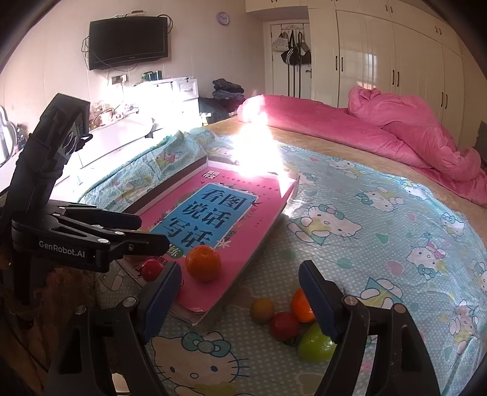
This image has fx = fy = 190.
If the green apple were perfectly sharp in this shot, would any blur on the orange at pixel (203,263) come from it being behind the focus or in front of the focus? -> behind the focus
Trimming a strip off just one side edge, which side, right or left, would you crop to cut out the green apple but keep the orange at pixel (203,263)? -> right
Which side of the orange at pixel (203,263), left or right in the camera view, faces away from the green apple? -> left
